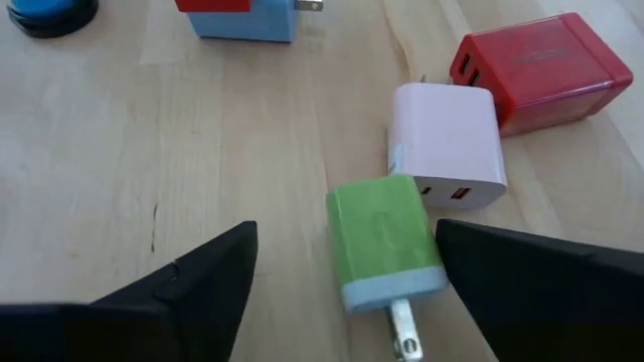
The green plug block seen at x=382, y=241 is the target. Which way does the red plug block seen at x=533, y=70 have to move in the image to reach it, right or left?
left

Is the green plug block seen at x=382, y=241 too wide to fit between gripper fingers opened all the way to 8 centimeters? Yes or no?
no

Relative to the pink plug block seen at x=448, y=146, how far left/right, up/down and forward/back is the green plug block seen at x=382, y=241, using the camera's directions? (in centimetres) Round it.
left: 3 centimeters, down: 3 centimeters, back: 2 centimeters

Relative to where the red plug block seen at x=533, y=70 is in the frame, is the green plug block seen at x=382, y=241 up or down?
down

